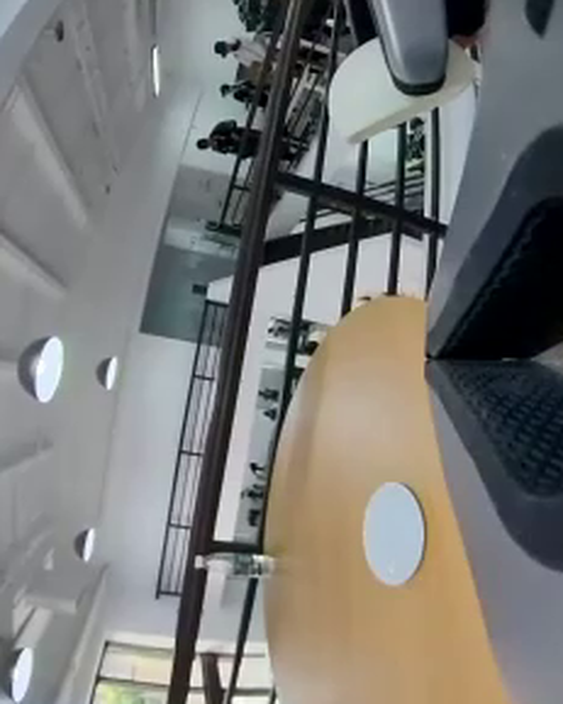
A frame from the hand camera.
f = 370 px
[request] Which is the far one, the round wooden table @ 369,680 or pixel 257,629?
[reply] Looks like pixel 257,629.
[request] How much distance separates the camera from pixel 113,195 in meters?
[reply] 6.08 m or so.
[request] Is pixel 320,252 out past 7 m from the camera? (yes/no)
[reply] no
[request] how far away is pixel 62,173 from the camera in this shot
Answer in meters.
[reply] Approximately 4.41 m.
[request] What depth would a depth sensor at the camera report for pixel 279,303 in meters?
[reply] Approximately 5.10 m.
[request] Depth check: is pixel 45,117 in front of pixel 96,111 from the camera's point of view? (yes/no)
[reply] yes
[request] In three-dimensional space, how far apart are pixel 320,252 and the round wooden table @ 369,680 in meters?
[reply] roughly 4.30 m
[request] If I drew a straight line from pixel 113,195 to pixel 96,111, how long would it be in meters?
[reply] 1.60 m or so.
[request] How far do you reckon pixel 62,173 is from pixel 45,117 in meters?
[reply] About 0.91 m.
